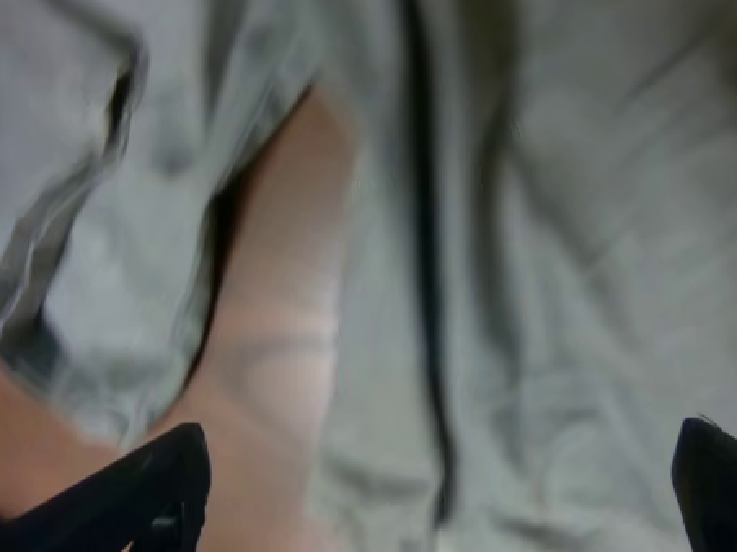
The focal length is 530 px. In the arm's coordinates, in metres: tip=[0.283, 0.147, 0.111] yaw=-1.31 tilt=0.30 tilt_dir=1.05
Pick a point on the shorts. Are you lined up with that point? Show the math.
Shorts: at (654, 225)
Spot straight below the gripper: (503, 297)
Error right in the image ≈ 0.054 m
Error up in the image ≈ 0.030 m
Image right, in the arm's axes = (cos(yaw), sin(yaw)) = (cos(-1.31), sin(-1.31)) = (0.258, -0.966)
Image up, in the arm's axes = (-sin(yaw), cos(yaw)) = (0.966, 0.258)
Move = error right · image right + error up · image up = 0.054 · (0.258, -0.966) + 0.030 · (0.966, 0.258) = (0.043, -0.044) m
New position = tip + move = (0.283, 0.147) + (0.043, -0.044) = (0.326, 0.103) m
Distance to move = √(0.043² + (-0.044)²) = 0.062 m
Lined up (within 0.02 m)? 0.062 ≥ 0.02, so no
